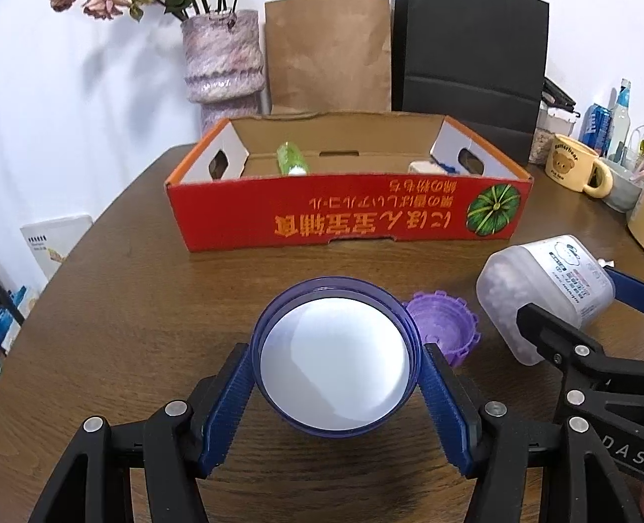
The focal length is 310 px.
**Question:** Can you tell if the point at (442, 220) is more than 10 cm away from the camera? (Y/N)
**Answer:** Y

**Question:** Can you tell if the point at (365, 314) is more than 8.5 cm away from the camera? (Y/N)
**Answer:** Y

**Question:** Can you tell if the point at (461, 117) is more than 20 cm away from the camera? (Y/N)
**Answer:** Y

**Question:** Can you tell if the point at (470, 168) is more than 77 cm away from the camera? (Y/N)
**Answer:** N

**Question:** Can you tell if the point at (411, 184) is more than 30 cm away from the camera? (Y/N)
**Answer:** N

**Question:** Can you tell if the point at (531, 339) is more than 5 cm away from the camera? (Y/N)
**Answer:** Y

